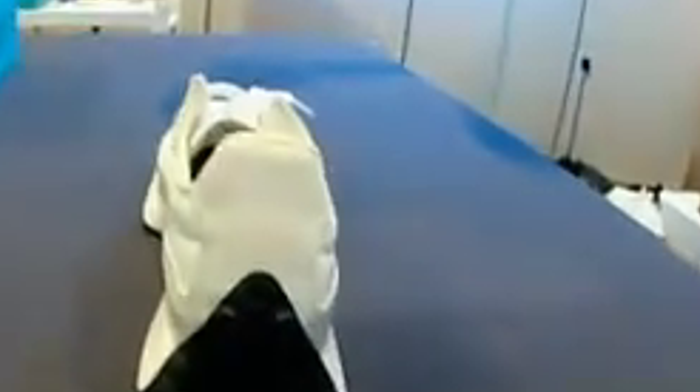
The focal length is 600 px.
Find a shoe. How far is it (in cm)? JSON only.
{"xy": [231, 240], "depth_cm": 21.2}
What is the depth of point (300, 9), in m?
2.335
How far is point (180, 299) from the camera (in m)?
0.229
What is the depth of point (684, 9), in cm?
224.1
